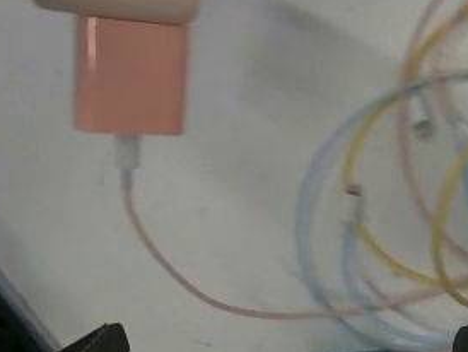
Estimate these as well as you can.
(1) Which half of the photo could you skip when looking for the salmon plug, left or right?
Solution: Right
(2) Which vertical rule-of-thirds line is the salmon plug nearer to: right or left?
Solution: Left
